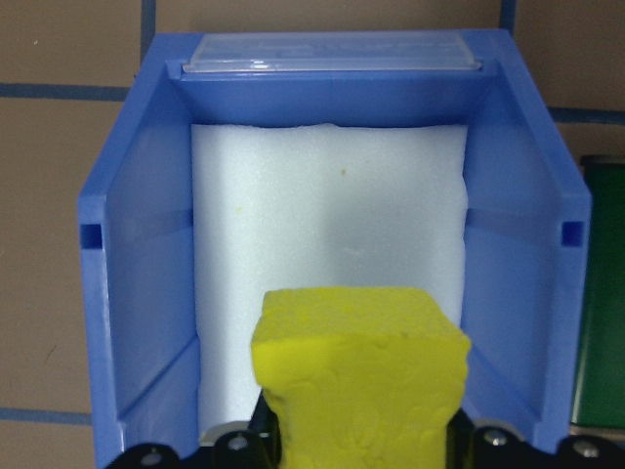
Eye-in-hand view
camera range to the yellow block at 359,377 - 12.3 centimetres.
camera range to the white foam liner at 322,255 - 29.7 centimetres.
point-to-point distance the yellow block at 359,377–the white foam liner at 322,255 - 17.6 centimetres.
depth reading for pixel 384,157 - 29.0 centimetres.
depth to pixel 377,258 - 29.5 centimetres.
